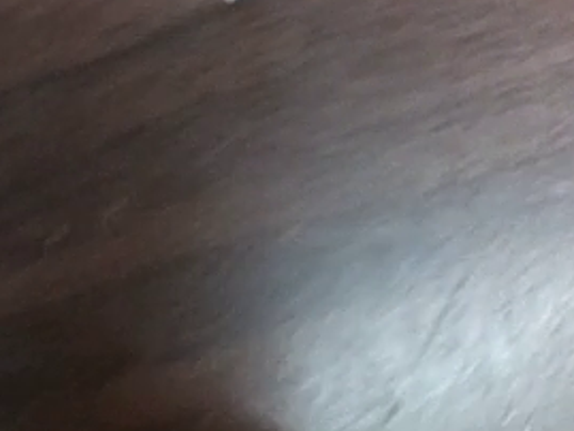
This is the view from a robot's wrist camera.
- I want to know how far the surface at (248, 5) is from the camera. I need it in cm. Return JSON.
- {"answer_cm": 8.6}
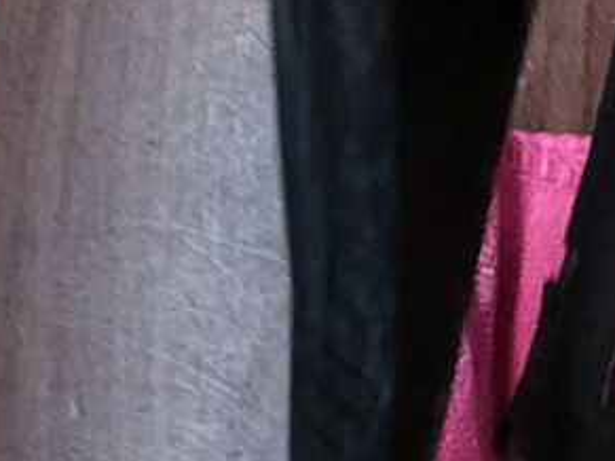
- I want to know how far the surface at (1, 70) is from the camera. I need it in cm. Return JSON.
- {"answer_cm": 13.6}
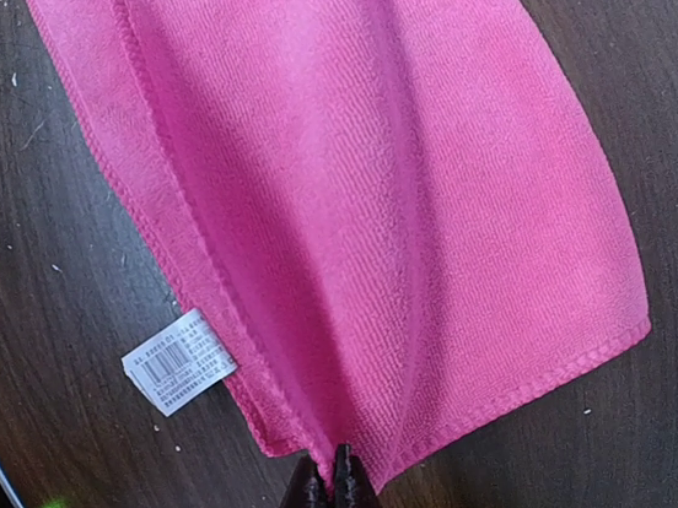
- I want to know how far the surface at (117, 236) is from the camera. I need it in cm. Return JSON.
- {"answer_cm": 13.8}
